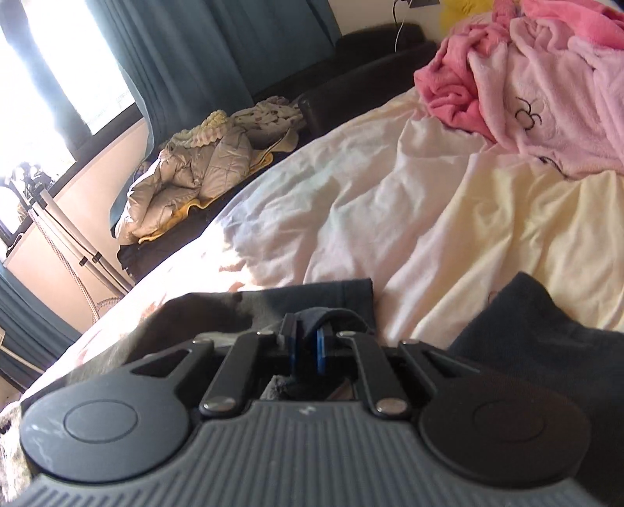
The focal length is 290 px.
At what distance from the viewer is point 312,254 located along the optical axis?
1.085 feet

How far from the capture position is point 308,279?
30.7cm

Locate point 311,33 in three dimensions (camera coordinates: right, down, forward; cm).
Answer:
(2.8, -121.5, 129.6)

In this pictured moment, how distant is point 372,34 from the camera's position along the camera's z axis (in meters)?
1.089

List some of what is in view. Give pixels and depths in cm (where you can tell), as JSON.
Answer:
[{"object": "leg fabric", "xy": [273, 304]}, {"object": "cream bedsheet", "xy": [390, 218], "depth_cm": 30.8}, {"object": "dark hem", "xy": [332, 316]}, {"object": "pink fleece garment", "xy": [546, 90]}]

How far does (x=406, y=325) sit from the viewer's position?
0.712 ft

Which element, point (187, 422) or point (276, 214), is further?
point (276, 214)

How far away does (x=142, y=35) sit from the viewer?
88.3 cm

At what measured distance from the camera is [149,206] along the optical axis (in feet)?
2.934

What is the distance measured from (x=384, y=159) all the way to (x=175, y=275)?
0.337m

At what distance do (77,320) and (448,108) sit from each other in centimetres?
200.0

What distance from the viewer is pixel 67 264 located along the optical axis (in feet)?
2.925

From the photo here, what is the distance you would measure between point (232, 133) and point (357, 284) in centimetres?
87.8

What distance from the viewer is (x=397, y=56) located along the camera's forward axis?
83.5 centimetres

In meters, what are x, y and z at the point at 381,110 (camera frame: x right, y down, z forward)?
(0.138, -0.255, 0.476)

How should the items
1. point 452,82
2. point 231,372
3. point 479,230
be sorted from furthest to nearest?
point 452,82 > point 479,230 > point 231,372

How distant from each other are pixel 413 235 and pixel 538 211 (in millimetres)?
148

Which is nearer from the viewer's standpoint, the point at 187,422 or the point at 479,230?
the point at 187,422
